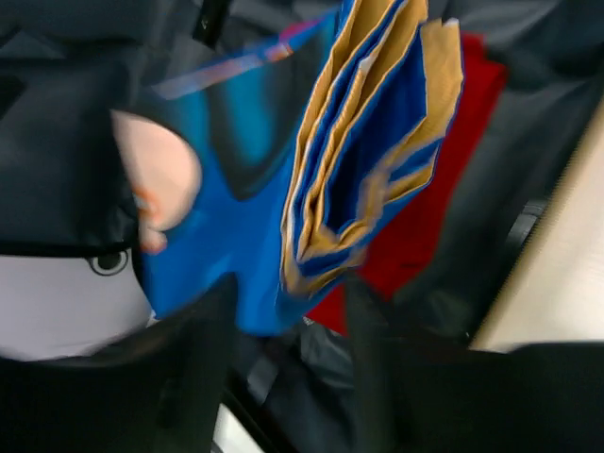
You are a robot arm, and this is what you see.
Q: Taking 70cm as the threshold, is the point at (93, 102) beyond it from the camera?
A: No.
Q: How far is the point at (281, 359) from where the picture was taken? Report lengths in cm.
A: 38.5cm.
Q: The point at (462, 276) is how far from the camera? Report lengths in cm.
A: 32.4cm.
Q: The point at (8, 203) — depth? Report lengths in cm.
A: 43.4cm.
